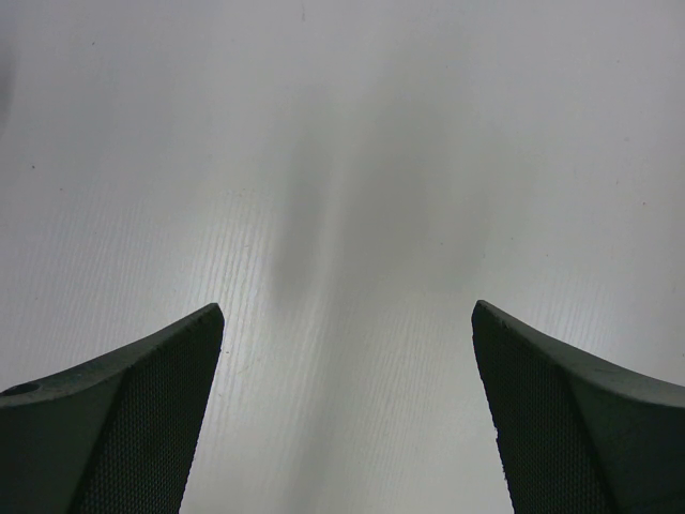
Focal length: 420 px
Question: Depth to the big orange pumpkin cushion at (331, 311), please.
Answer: Not found

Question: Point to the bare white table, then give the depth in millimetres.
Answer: (343, 160), 303 millimeters

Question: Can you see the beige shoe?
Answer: No

